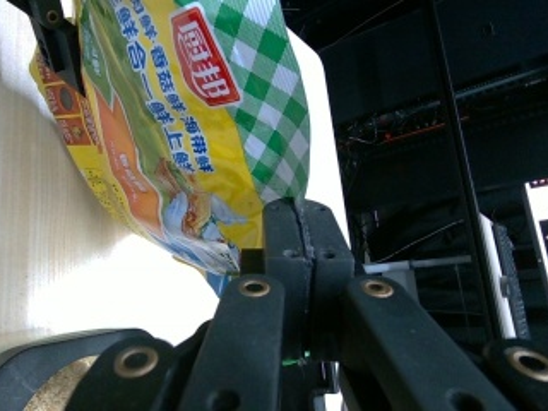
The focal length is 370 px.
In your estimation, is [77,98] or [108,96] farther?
[77,98]

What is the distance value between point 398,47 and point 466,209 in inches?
29.22

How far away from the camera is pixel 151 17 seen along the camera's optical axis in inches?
4.77

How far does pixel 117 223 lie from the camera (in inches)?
10.30

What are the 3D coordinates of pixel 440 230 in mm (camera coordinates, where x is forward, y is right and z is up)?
(1910, 844, -126)

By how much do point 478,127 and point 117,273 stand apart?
211.9 cm

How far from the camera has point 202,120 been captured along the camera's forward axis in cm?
13.3

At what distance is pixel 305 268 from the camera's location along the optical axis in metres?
0.080

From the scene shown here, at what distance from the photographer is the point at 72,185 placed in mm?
240

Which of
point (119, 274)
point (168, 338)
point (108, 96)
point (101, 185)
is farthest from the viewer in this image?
point (168, 338)

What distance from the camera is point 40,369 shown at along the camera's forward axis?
13.3 centimetres

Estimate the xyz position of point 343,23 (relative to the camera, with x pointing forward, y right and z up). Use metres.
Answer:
(1.409, 0.261, 0.689)

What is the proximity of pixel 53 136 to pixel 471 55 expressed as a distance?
1.590 metres

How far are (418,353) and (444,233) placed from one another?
2.074m

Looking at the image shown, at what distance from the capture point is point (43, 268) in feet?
0.708

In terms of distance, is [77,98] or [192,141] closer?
[192,141]

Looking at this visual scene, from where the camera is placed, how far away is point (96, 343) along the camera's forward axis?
6.01 inches

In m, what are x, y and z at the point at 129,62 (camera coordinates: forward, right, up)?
(0.136, -0.054, 0.053)

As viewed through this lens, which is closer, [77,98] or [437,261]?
[77,98]

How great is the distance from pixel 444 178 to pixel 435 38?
2.593ft

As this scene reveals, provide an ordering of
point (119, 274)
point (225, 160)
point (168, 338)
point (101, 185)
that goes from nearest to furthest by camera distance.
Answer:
point (225, 160) → point (101, 185) → point (119, 274) → point (168, 338)

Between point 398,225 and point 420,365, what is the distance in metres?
2.095

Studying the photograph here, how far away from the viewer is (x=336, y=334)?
0.273 feet
